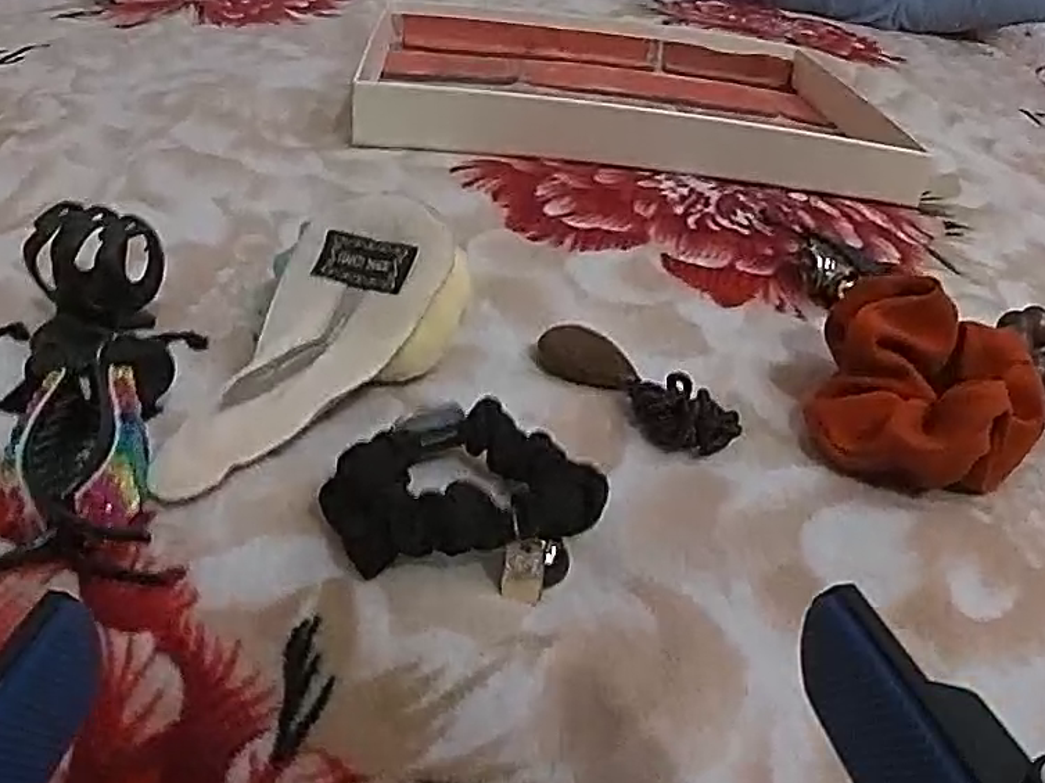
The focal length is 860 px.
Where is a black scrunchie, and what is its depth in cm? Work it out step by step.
Location: (373, 512)
Opposite edges: (321, 509), (571, 460)
Apparent size = √((571 − 321)² + (509 − 460)²) = 255 px
Actual size ≈ 6.4 cm
Distance from the camera = focal length × actual size ÷ apparent size = 860 × 6.4 ÷ 255 = 21.6 cm
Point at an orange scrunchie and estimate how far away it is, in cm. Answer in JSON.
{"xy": [934, 398], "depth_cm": 23.3}
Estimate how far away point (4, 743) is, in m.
0.080
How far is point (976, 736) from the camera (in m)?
0.071
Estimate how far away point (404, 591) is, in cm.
19.6
